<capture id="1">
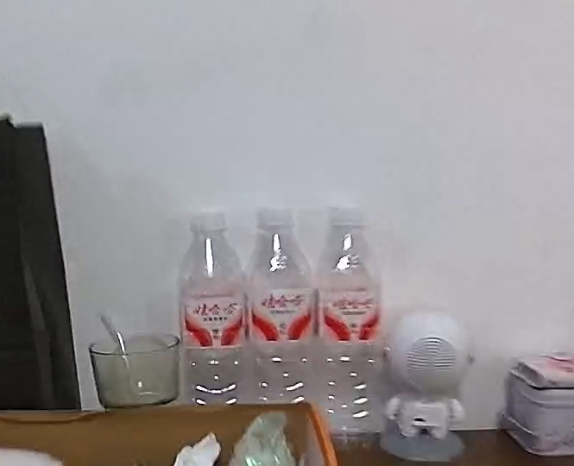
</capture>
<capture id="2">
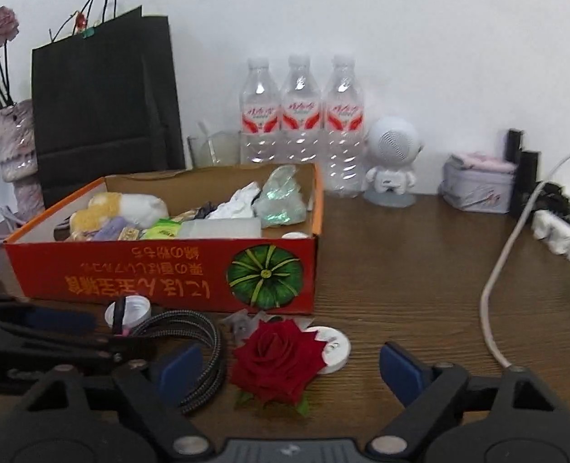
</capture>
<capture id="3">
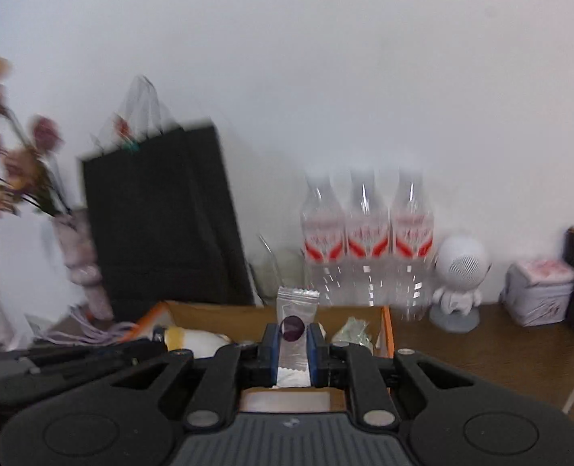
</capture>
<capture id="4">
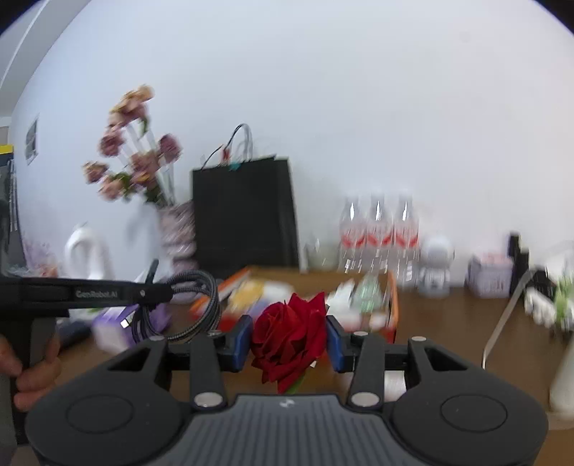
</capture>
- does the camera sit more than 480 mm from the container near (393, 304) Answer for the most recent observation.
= No
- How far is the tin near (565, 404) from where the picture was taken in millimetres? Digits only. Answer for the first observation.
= 561
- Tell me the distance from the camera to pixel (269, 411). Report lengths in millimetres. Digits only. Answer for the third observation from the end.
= 183
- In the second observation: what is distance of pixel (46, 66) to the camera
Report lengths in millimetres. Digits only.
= 413
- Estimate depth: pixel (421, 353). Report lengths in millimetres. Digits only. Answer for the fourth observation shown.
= 77
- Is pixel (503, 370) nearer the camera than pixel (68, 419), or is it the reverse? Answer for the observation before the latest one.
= pixel (68, 419)
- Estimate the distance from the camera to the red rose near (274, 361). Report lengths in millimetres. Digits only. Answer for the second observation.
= 180
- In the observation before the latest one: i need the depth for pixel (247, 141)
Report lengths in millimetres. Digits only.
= 448
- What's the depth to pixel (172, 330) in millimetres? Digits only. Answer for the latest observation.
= 492
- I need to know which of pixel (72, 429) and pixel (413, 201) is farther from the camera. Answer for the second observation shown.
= pixel (413, 201)
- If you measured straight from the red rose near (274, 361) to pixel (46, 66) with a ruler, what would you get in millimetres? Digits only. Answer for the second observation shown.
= 583
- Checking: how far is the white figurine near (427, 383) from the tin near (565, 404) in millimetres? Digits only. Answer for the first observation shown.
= 143
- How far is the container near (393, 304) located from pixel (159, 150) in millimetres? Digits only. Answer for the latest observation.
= 614
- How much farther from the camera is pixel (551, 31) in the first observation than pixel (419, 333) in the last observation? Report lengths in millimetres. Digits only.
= 199
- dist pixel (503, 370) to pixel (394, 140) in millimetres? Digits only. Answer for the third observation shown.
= 345
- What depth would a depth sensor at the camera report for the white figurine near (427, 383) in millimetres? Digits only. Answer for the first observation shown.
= 566
